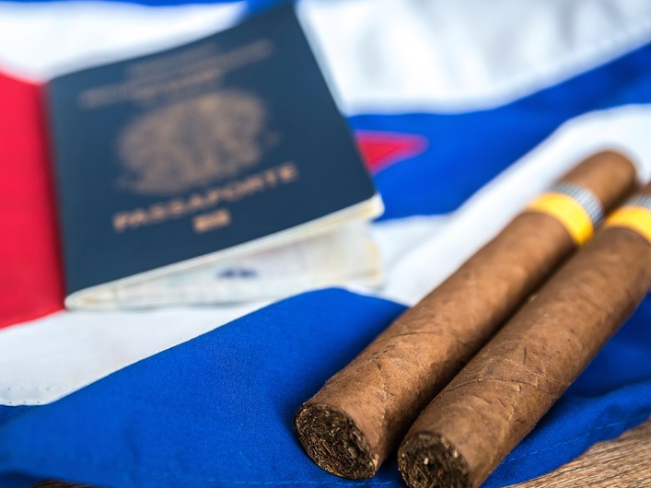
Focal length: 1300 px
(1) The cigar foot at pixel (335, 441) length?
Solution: 0.8 in.
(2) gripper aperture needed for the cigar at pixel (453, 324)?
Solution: 0.6 in.
